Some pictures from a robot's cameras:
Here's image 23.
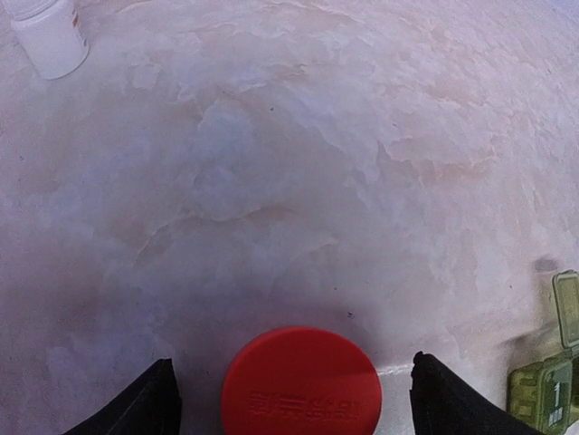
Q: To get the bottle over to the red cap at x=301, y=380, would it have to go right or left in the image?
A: Right.
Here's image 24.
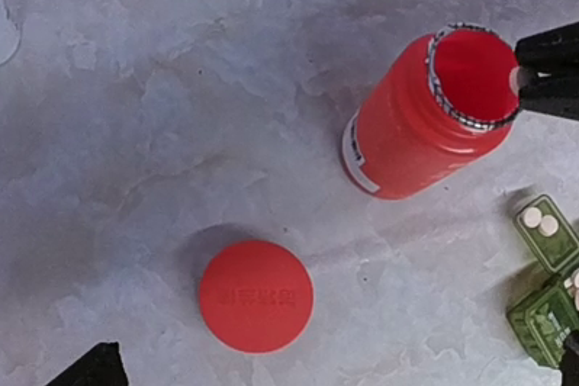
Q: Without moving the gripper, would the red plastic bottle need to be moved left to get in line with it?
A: Yes.
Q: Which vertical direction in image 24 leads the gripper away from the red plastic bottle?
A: Down.
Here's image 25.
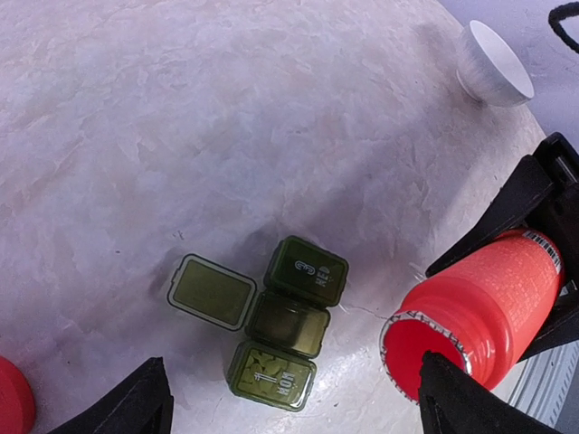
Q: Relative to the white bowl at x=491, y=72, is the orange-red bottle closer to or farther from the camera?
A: Closer.
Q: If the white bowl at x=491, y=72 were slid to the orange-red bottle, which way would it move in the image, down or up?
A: Down.
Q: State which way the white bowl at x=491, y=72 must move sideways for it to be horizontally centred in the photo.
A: Left.
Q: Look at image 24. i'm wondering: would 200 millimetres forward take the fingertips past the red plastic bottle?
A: Yes.
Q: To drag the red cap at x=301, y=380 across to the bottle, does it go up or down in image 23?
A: Up.
